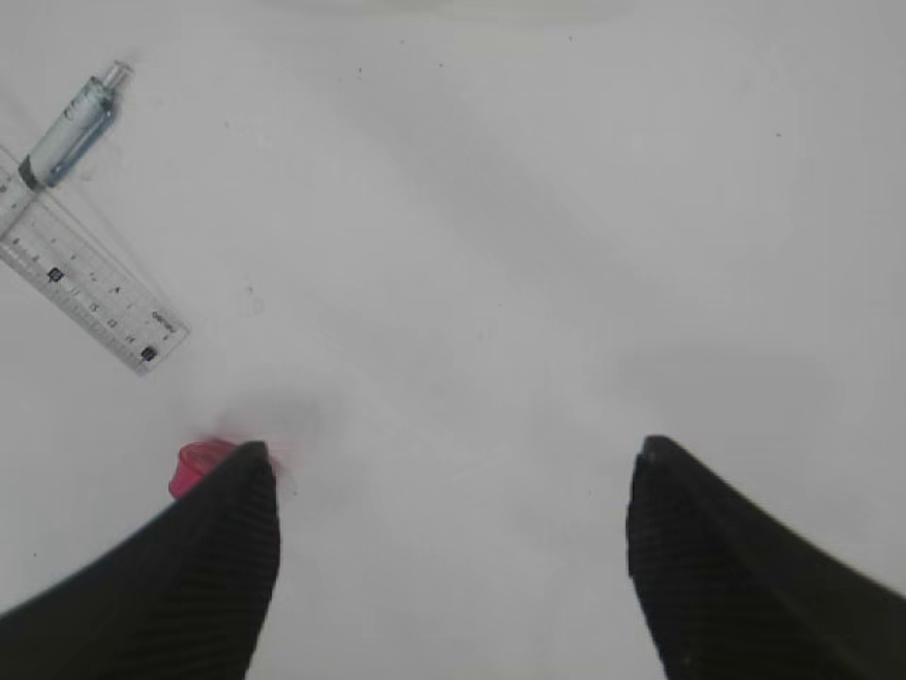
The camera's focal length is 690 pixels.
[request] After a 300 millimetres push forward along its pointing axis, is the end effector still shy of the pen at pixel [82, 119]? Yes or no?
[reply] No.
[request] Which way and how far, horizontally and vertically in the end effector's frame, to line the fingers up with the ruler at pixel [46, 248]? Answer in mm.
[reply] It's 170 millimetres left and 26 millimetres down.
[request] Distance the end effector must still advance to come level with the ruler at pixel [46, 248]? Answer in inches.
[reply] Approximately 7.5 inches.
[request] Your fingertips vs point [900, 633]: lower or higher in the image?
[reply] In the image, the fingertips appear higher than point [900, 633].
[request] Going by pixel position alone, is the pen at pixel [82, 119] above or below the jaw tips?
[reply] The pen at pixel [82, 119] appears above the jaw tips in the picture.
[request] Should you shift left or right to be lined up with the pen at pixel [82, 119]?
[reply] Hmm, left.
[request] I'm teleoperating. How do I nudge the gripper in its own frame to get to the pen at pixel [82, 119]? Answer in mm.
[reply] Move 147 millimetres left, 26 millimetres up and 201 millimetres forward.
